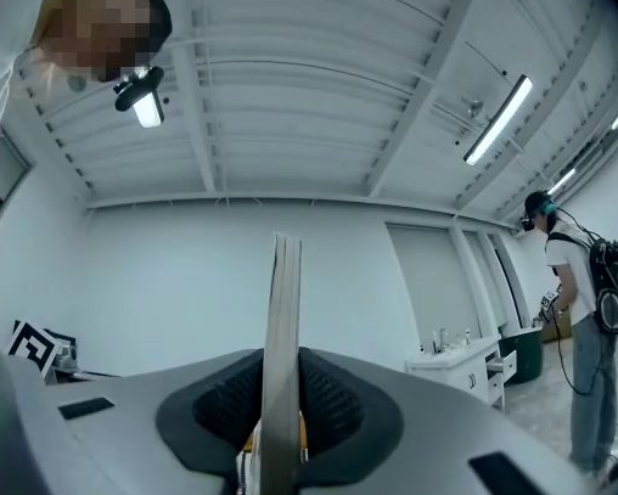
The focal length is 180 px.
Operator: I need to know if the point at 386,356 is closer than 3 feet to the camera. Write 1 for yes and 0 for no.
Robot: 0
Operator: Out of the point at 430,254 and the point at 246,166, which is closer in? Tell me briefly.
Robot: The point at 246,166 is in front.
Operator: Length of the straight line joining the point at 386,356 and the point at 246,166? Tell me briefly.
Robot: Estimated: 8.3 feet.
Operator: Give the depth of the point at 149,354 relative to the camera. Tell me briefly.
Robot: 3.6 feet, roughly.
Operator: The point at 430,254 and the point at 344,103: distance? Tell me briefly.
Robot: Roughly 8.0 feet.
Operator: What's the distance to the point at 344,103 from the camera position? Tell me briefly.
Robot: Somewhere near 5.0 feet.
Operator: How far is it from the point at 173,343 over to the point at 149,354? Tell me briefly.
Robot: 0.9 feet or so.
